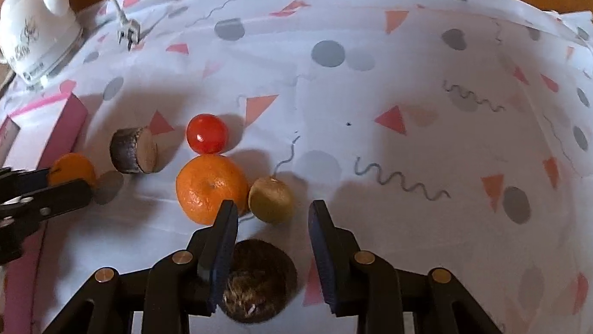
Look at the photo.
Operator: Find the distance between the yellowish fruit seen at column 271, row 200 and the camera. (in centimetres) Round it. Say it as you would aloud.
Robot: fourteen centimetres
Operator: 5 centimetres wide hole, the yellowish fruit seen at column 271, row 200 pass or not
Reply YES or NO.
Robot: YES
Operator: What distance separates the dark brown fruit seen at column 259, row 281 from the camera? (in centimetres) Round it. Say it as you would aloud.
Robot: eleven centimetres
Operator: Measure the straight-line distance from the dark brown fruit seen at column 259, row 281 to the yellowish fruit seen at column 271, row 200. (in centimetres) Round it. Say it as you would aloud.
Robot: four centimetres
